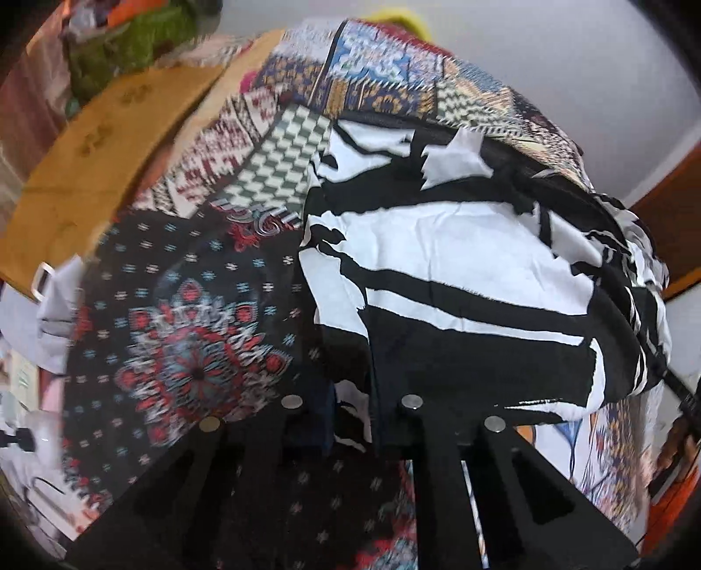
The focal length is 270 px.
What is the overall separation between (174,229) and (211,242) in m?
0.032

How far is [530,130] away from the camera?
397mm

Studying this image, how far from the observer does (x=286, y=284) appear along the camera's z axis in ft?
0.545

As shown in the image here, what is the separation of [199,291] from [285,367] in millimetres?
68

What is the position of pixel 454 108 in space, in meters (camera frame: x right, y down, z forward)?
(0.159, -0.268, 0.328)

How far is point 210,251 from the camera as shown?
15.6 centimetres

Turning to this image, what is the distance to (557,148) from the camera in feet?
1.313

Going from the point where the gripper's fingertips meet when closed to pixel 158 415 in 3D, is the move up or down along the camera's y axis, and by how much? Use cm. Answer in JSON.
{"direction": "down", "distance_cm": 3.9}

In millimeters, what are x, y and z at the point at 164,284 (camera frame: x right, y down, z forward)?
(-112, 1, 134)

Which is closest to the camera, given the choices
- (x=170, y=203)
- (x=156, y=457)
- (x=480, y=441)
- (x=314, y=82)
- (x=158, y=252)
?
(x=480, y=441)

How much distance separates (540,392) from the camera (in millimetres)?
127

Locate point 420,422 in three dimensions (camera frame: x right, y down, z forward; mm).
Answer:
(19, 39, 66)

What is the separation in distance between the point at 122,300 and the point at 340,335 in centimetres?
13.5

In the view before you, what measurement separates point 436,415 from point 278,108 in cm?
33.8

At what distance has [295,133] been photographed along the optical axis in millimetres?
278

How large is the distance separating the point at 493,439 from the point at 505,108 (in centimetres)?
60.1

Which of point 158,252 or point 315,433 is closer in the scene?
point 315,433

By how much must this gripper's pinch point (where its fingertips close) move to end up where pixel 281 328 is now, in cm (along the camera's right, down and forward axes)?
(-4.0, -0.8, 2.1)

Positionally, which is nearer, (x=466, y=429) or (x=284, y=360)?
(x=466, y=429)

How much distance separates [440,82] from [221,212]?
40.5cm

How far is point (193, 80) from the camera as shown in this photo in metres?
0.325

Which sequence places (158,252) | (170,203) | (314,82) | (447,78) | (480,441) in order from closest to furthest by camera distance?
(480,441) → (158,252) → (170,203) → (314,82) → (447,78)

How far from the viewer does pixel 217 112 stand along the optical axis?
9.64 inches

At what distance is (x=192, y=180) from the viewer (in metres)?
0.199

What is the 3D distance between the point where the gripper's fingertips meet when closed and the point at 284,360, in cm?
4.0

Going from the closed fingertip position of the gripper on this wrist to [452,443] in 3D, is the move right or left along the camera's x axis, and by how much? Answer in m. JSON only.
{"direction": "right", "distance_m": 0.027}

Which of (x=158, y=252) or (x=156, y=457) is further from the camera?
(x=158, y=252)
